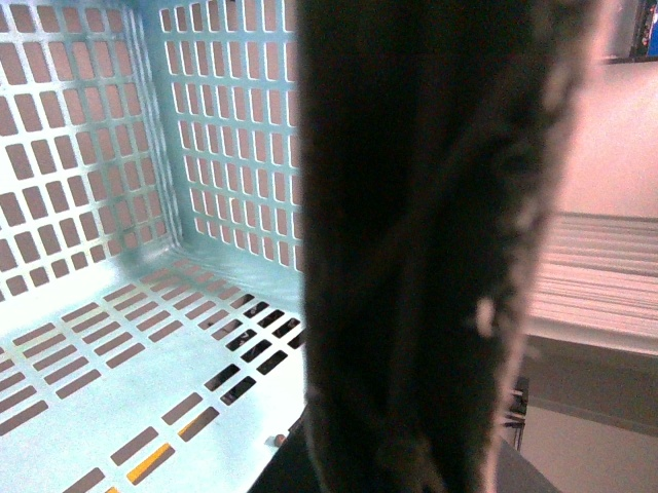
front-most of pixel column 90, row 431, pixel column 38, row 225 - Pixel column 90, row 431.
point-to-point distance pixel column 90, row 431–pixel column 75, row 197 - 15.8 cm.
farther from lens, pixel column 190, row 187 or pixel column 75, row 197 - Pixel column 190, row 187.
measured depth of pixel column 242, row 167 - 30.1 cm.
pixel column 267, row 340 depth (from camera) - 27.7 cm.
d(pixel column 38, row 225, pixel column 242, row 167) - 14.3 cm.
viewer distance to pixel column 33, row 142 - 25.8 cm.
